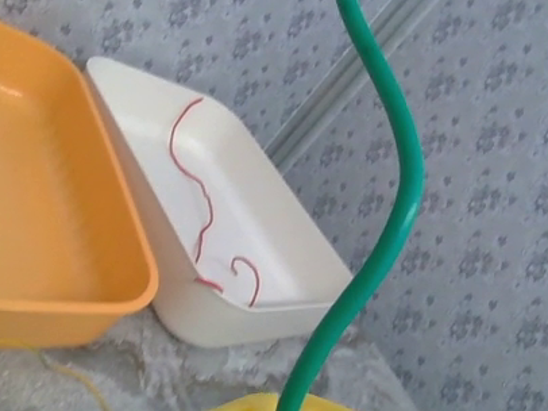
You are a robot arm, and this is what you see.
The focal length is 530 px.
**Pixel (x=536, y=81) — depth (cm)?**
70.4

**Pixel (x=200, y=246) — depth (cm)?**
59.2

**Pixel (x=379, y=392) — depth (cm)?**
63.8

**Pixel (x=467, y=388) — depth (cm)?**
70.0

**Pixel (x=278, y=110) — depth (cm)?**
88.0

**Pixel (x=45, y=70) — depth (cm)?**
55.9

